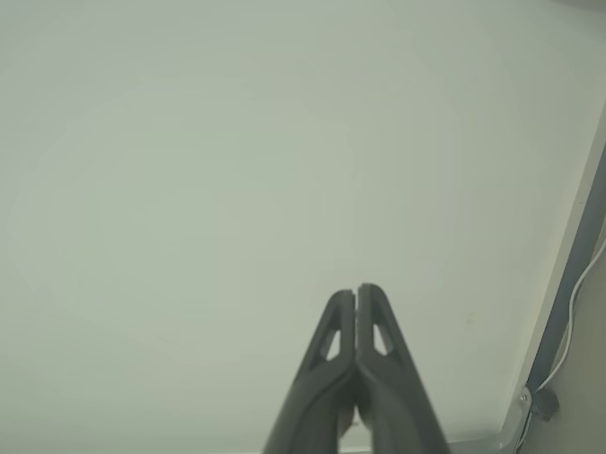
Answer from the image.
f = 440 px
- Tell me how far into the scene pixel <327, 159> sits, measured from the camera. Tell me briefly.
- From the viewpoint of this photo, pixel <327, 159> is 72.4cm away.
- What's the range from the camera to pixel <136, 234>? Tell me briefly.
- Seen from the camera, pixel <136, 234> lies at a depth of 78.5cm.
- How far away does pixel <584, 421> sit from the point where this was shot? Tell me briefly.
- Pixel <584, 421> lies at roughly 79.8cm from the camera.
- Work out how far pixel <426, 318> is from the camera's viewpoint. Tell me briefly.
- Pixel <426, 318> is at a depth of 87.4cm.
- Is pixel <563, 433> nearer to the camera than pixel <97, 142>, or the other way round? Tell me briefly.
- Of pixel <97, 142> and pixel <563, 433>, the shallower in depth is pixel <97, 142>.
